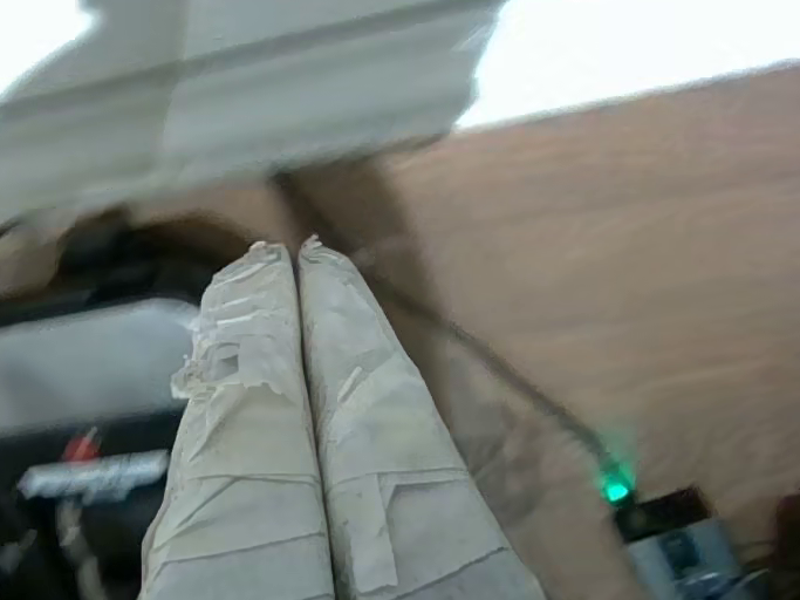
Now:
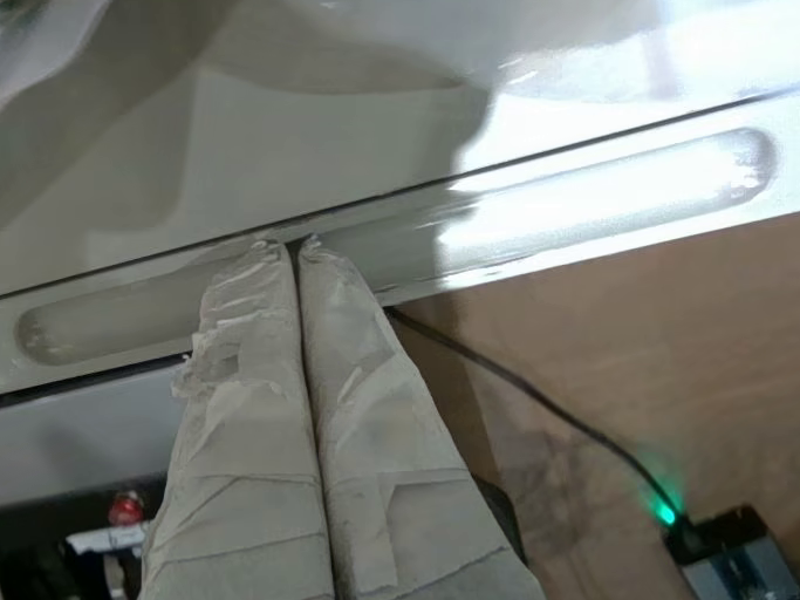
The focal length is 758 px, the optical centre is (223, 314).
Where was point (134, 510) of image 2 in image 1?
[91, 446]
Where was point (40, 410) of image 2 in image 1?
[1, 344]
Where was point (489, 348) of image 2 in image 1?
[454, 316]
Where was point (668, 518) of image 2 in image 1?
[617, 496]
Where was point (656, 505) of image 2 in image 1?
[607, 483]
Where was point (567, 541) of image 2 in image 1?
[519, 514]
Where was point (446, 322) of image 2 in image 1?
[413, 286]
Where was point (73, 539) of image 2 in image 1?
[29, 474]
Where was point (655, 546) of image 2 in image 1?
[603, 522]
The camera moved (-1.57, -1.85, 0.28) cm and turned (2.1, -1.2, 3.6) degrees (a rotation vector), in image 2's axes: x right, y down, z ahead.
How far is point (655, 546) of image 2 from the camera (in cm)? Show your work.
Same point in image 1: (603, 522)
Lens distortion: small
Without the rotation = (603, 522) rotated by (-2.1, 1.2, -3.6) degrees = (641, 529)
Parallax in y = 529 − 546 = -17 px
Pixels from centre = 529 − 314 = 215 px
Depth = (focal length × move down − pixels from centre × move ahead) / parallax = (758 × (-1.85) − 215 × 0.28) / (-17) = (-1402.3 − 60.2) / (-17) = -1462.5 / (-17) = 86.0 cm
